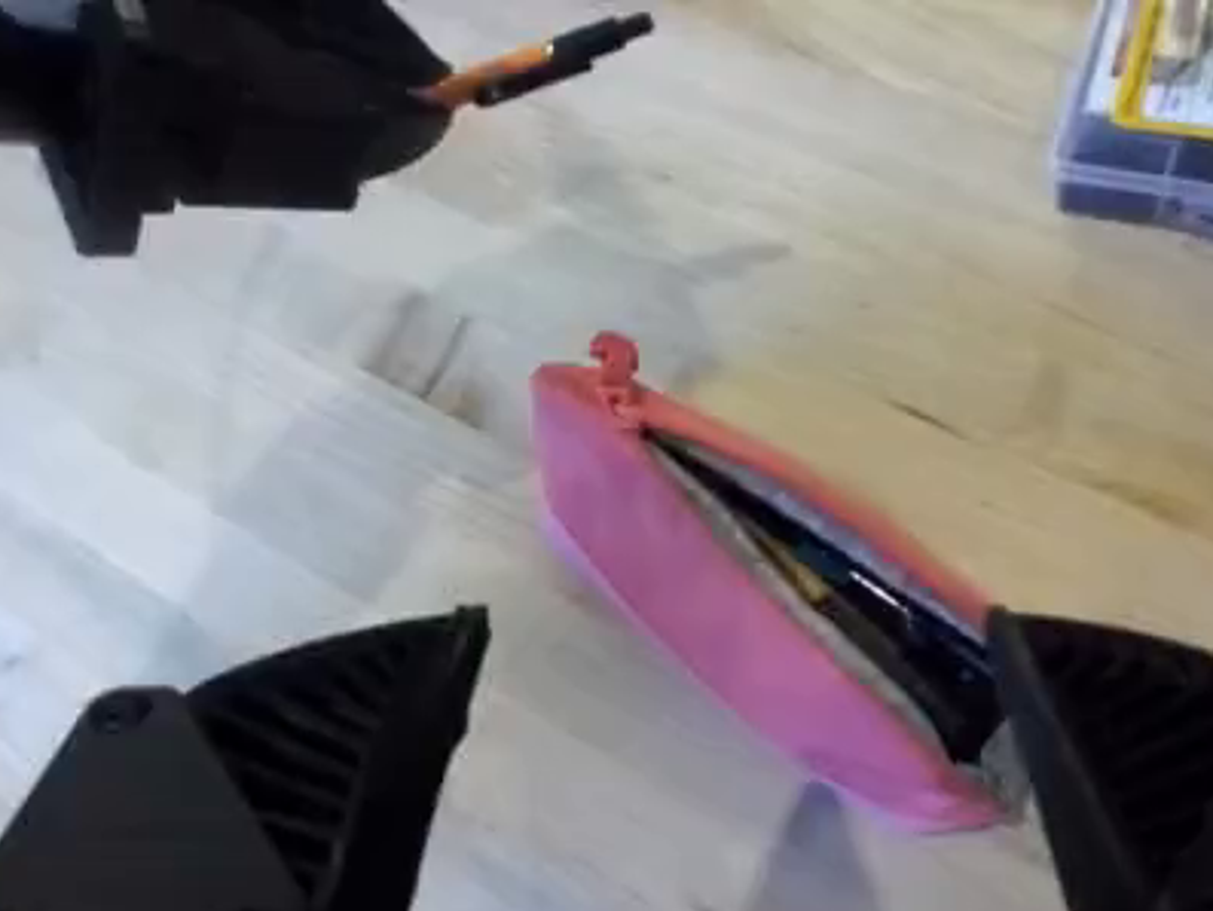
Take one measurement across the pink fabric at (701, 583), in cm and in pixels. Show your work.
True size ≈ 19.8 cm
Edges: (535, 382), (895, 818)
Size in the image = √((895 − 535)² + (818 − 382)²) = 565 px
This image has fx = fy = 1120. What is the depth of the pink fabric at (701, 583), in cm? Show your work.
Distance from the camera = focal length × true size ÷ size in the image = 1120 × 19.8 ÷ 565 = 39.2 cm
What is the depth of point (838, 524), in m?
0.354
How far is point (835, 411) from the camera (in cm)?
46.5
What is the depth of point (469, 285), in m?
0.528
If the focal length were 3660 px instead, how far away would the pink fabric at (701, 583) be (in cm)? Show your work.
Distance from the camera = focal length × true size ÷ size in the image = 3660 × 19.8 ÷ 565 = 128.3 cm
